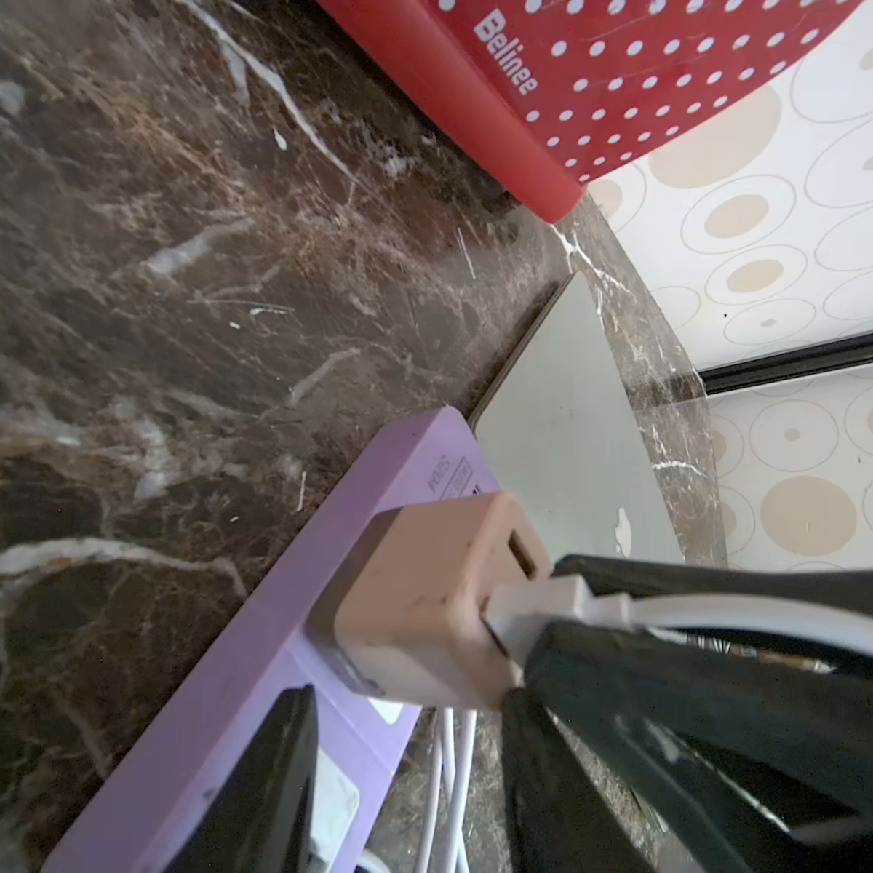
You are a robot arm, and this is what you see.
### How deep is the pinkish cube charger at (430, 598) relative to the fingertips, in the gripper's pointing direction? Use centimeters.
0.9 centimeters.

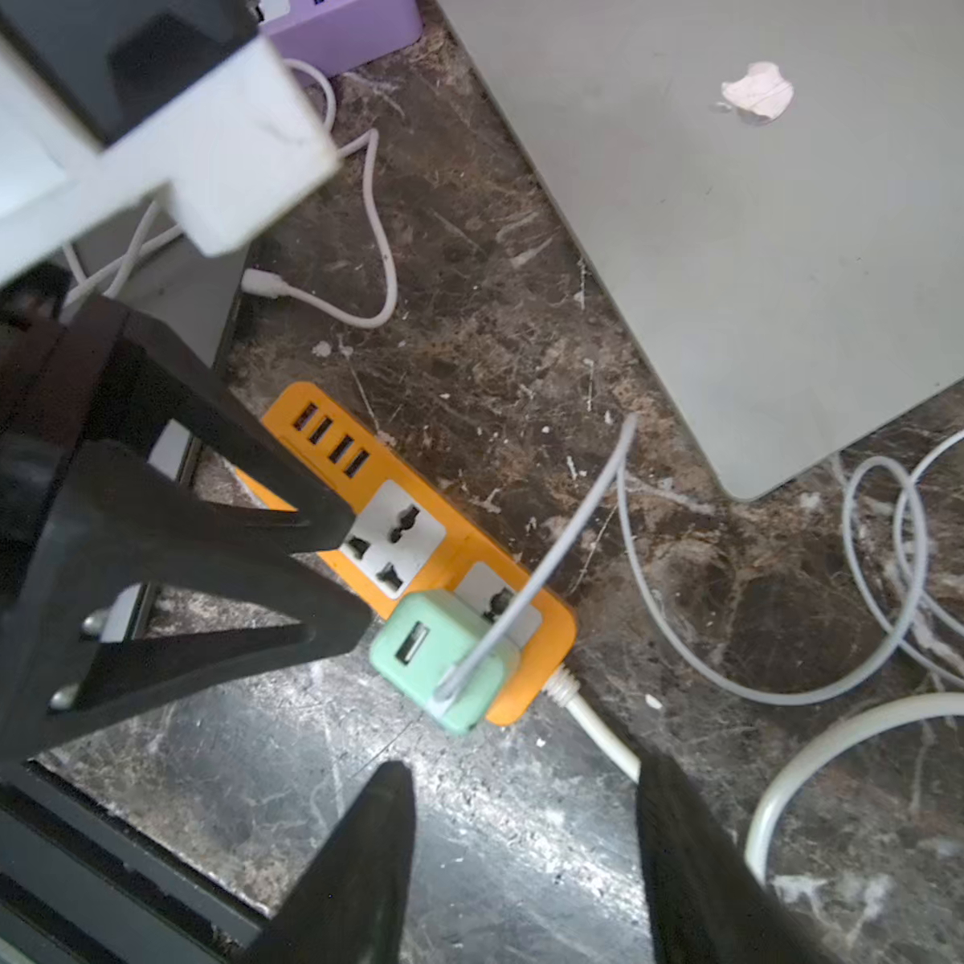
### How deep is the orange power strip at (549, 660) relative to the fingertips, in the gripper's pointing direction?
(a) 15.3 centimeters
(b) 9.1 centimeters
b

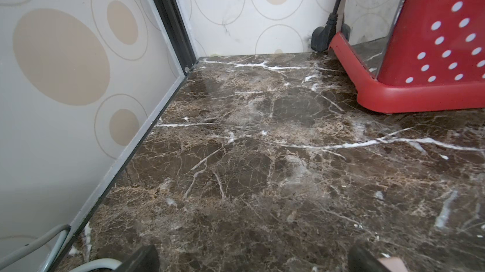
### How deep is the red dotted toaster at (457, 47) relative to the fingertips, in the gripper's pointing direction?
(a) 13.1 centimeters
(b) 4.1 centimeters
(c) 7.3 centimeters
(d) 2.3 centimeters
a

